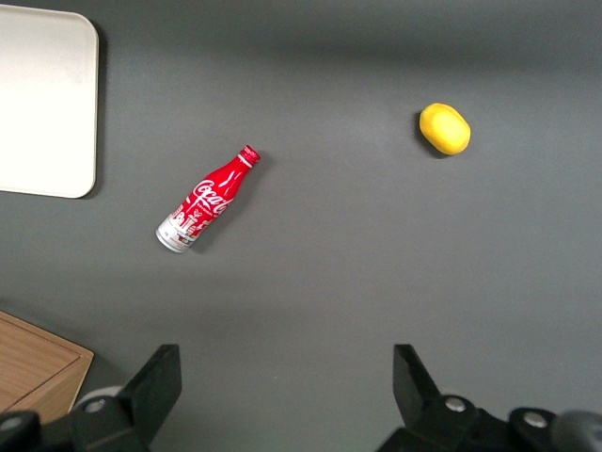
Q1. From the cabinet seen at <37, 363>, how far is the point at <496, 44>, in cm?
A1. About 81.7cm apart.

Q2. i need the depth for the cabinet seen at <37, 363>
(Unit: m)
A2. I'd say 0.527m.

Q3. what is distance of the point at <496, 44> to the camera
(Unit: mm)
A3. 523mm or so.

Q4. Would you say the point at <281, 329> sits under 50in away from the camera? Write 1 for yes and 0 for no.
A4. 1

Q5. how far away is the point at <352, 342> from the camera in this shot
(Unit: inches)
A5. Roughly 23.1in from the viewpoint.

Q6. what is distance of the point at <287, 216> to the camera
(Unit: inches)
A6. That's 22.0in.

